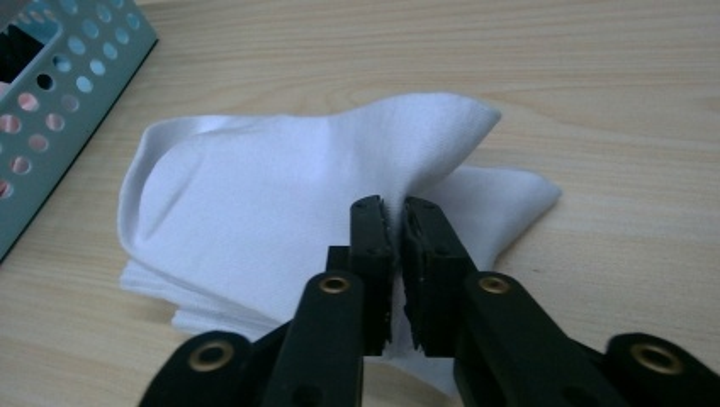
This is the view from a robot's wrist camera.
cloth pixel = <255, 187>
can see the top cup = no
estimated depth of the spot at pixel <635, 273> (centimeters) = 12.7
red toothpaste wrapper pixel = not visible
